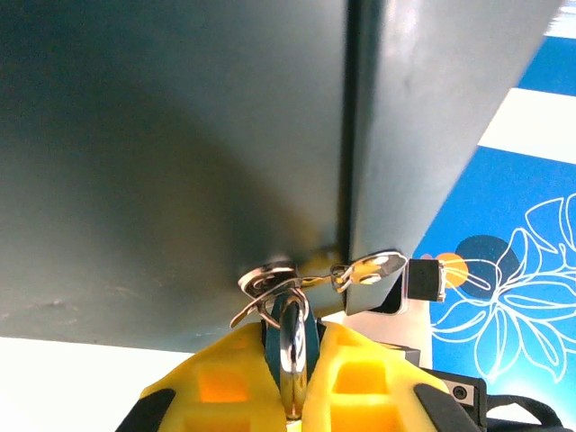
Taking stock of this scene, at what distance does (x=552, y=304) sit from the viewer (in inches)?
22.89

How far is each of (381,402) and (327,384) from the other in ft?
0.034

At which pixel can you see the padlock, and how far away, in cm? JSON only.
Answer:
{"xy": [292, 346], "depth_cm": 6.4}

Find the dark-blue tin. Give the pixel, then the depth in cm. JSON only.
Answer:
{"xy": [180, 135], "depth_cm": 4.0}

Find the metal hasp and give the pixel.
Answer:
(370, 267)

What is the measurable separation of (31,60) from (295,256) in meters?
0.056

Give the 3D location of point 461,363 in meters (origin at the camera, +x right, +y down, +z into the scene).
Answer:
(0.300, 0.256, 0.608)

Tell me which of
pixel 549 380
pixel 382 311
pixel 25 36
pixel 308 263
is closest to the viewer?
pixel 25 36

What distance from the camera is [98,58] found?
3.0 centimetres

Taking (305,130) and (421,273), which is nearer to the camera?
(305,130)

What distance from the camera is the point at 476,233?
62.2 centimetres

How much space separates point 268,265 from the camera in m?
0.077

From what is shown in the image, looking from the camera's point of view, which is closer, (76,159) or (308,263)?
(76,159)

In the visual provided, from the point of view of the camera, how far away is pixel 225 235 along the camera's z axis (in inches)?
2.48

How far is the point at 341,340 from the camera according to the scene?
0.267 ft

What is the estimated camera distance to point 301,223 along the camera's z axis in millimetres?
65

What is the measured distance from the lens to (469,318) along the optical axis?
2.007 feet

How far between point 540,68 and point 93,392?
2.569ft

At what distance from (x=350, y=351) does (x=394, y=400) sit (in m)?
0.017

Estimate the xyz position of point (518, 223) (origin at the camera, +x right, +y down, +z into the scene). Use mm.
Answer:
(398, 14, 606)
